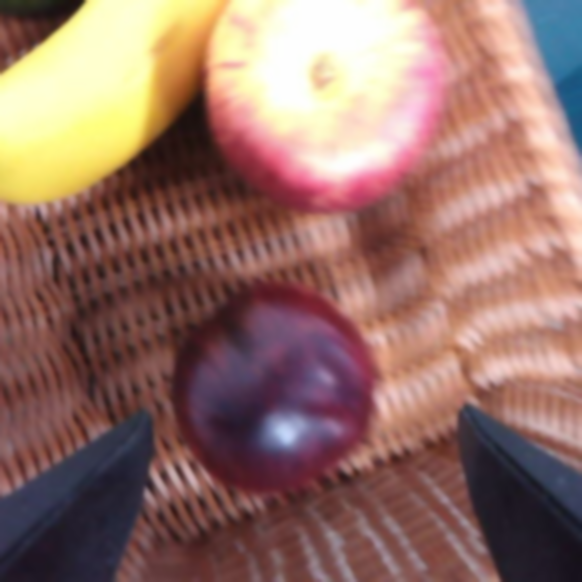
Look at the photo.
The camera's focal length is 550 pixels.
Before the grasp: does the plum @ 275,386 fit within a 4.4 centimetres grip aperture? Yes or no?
No.
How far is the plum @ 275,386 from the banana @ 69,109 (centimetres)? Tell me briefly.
It's about 9.1 centimetres.
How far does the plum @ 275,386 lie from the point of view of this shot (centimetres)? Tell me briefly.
13.7 centimetres, roughly.
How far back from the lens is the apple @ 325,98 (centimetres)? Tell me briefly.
Approximately 14.3 centimetres.
